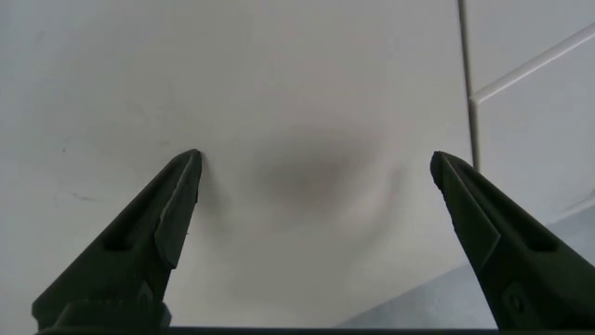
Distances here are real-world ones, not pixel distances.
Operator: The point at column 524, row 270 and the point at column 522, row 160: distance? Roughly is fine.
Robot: 6 inches
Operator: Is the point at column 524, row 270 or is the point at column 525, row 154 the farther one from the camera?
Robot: The point at column 525, row 154
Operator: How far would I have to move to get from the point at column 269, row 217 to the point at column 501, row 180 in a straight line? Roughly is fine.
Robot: 7 inches
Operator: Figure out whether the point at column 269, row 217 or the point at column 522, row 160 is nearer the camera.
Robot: The point at column 269, row 217
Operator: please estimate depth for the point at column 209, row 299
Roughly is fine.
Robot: 8 inches
